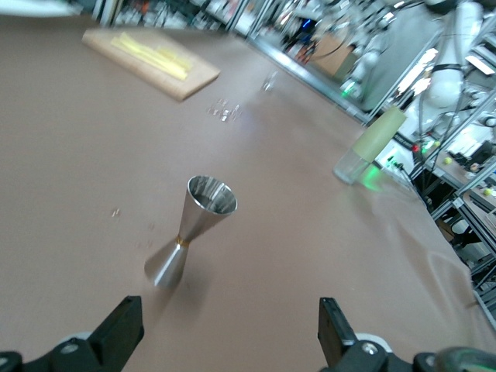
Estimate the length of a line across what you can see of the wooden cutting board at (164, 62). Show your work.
True span ~ 25.9 cm
Edge pixels: (109, 29), (203, 86)
Span in pixels = sqrt((203 - 109)**2 + (86 - 29)**2) = 110 px
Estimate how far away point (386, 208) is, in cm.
87.2
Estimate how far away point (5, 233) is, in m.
0.257
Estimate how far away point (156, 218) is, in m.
0.366
